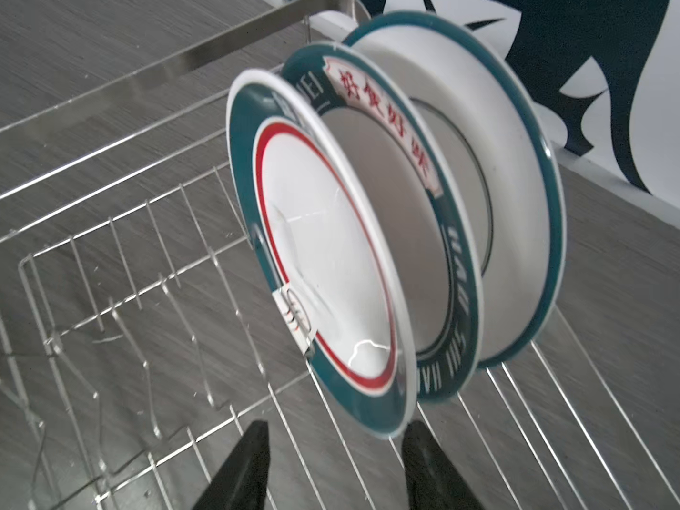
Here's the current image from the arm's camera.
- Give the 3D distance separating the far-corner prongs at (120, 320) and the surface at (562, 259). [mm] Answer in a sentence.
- The distance from the far-corner prongs at (120, 320) to the surface at (562, 259) is 302 millimeters.
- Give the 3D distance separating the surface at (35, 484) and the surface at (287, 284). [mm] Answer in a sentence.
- The distance from the surface at (35, 484) to the surface at (287, 284) is 239 millimeters.
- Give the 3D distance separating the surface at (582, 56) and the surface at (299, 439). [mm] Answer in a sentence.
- The distance from the surface at (582, 56) to the surface at (299, 439) is 367 millimeters.
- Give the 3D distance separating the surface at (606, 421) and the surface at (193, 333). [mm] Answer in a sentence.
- The distance from the surface at (606, 421) to the surface at (193, 333) is 347 millimeters.
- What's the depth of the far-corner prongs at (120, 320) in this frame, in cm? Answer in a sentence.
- The far-corner prongs at (120, 320) is at a depth of 26.2 centimeters.
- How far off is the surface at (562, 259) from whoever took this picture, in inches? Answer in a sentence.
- Seen from the camera, the surface at (562, 259) lies at a depth of 4.8 inches.
